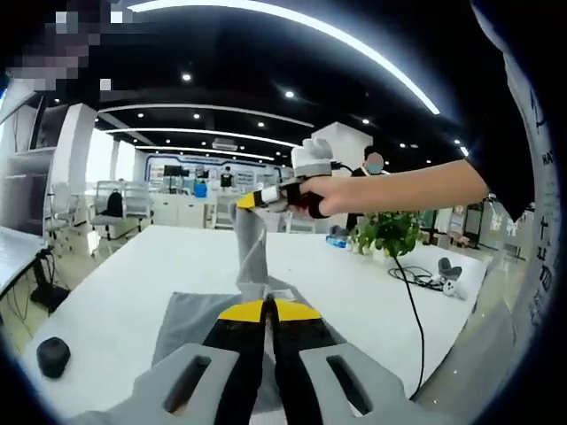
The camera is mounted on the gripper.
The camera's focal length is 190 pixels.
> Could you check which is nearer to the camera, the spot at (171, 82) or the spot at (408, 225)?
spot at (408, 225)
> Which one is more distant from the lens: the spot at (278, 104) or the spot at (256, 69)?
spot at (278, 104)
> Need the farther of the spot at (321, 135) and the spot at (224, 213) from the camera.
spot at (321, 135)
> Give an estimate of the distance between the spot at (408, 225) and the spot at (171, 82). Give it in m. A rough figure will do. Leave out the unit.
4.0
